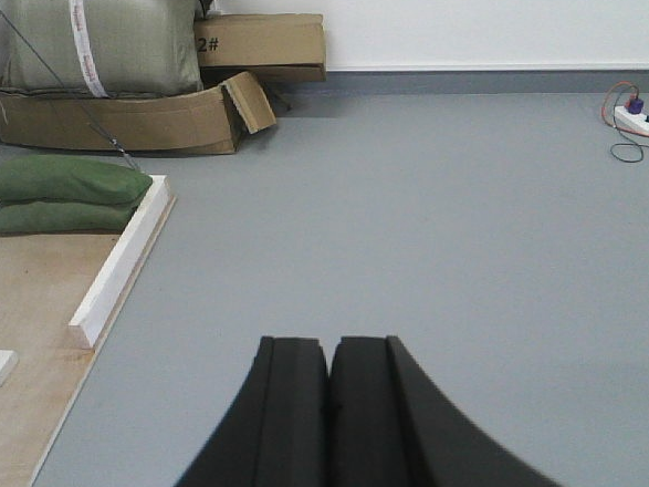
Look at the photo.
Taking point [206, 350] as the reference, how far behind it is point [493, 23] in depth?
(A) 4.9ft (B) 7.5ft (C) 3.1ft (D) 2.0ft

(C)

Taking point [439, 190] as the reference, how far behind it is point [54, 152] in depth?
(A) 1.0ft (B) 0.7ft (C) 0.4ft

(A)

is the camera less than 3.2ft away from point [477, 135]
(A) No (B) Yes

(A)

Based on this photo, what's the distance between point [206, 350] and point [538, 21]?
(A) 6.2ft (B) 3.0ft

(A)

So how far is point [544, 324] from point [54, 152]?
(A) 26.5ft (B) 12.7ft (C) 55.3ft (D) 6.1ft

(D)

